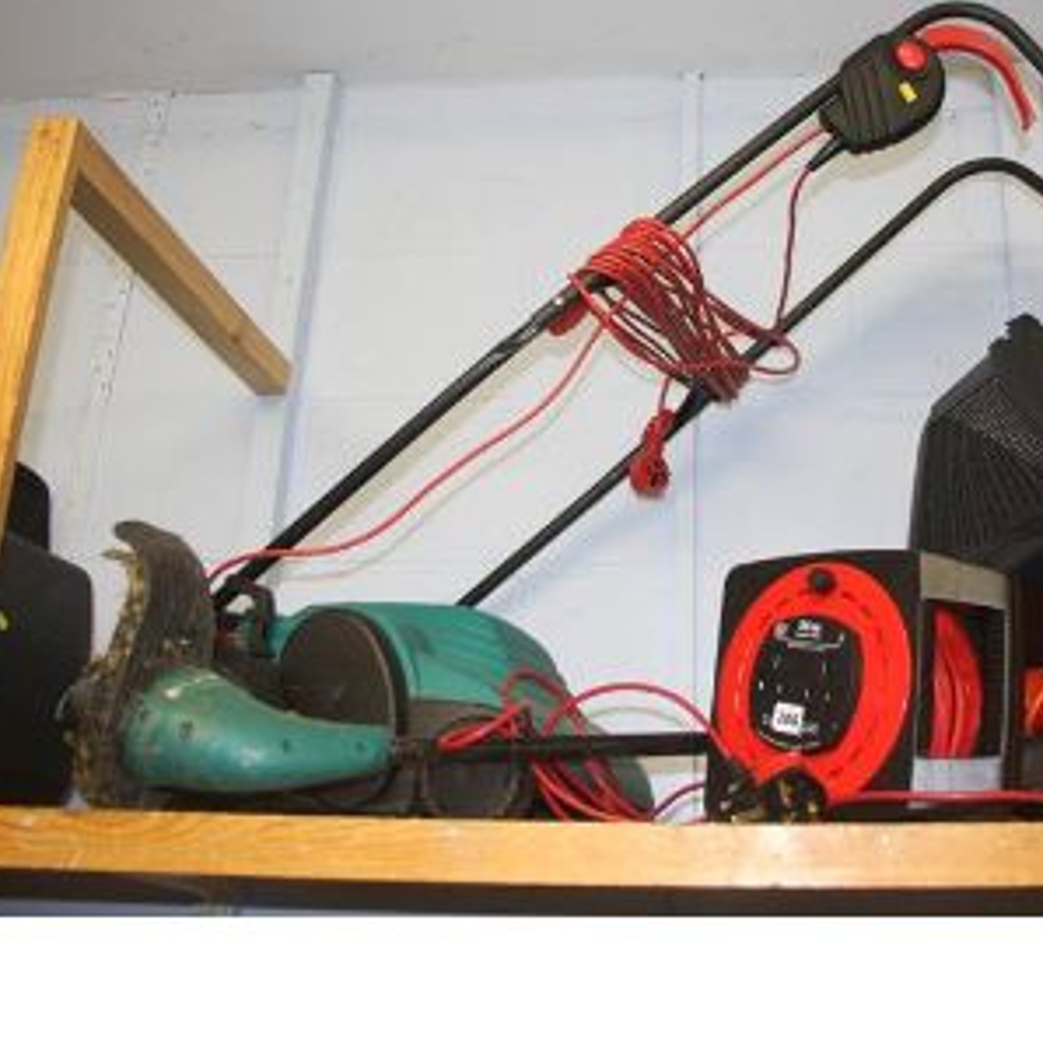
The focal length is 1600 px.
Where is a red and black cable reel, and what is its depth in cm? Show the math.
Position in the image: (866, 687)
Endpoints: (712, 708), (1020, 666)
Apparent size = sqrt((1020 - 712)**2 + (708 - 666)**2) = 311 px
Actual size ~ 27.4 cm
Depth = focal length * actual size / apparent size = 1600 * 27.4 / 311 = 141.0 cm
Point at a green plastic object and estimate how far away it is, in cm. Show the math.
Position in the image: (467, 663)
Endpoints: (281, 617), (645, 771)
Apparent size = sqrt((645 - 281)**2 + (771 - 617)**2) = 395 px
Actual size ~ 37.6 cm
Depth = focal length * actual size / apparent size = 1600 * 37.6 / 395 = 152.3 cm
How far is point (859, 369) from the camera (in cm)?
214.9
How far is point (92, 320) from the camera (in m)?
2.272
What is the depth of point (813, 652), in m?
1.423
